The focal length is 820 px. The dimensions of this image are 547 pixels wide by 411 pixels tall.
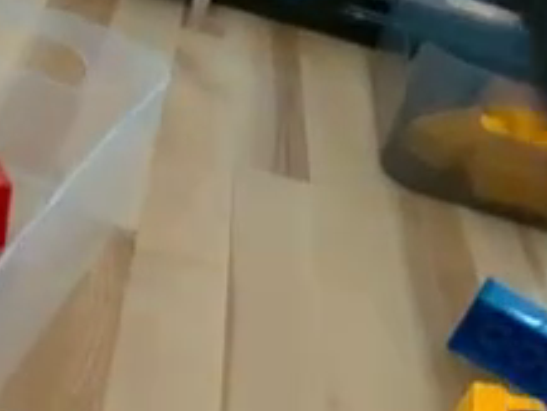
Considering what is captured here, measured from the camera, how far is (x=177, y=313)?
341 mm

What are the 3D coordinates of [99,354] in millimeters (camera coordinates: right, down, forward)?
(-68, 58, 309)

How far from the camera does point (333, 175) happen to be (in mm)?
479

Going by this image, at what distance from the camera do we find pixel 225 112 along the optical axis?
498 millimetres

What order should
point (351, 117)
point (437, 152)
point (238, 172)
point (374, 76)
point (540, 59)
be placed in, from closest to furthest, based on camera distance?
1. point (540, 59)
2. point (238, 172)
3. point (437, 152)
4. point (351, 117)
5. point (374, 76)

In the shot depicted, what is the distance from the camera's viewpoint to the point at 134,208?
392 millimetres

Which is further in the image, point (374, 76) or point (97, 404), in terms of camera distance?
point (374, 76)

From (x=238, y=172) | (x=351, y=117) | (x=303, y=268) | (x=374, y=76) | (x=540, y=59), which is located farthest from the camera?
(x=374, y=76)

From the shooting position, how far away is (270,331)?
0.350m

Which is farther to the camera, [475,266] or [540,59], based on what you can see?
[475,266]

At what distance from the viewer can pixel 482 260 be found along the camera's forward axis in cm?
45.3

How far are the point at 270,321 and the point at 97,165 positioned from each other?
0.381 feet

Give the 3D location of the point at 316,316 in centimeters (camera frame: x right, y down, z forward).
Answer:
(1.9, 5.1, 36.9)

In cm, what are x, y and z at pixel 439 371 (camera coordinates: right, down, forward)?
(7.4, 7.5, 36.6)

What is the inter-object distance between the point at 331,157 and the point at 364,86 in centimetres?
11.3

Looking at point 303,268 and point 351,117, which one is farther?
point 351,117

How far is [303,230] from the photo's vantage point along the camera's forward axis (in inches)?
16.67

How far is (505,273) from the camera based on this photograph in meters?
0.451

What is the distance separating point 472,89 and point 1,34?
0.894ft

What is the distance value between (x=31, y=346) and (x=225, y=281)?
101 millimetres

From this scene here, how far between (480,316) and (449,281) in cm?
6.0

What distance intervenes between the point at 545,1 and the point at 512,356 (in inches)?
6.35

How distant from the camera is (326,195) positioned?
0.458m
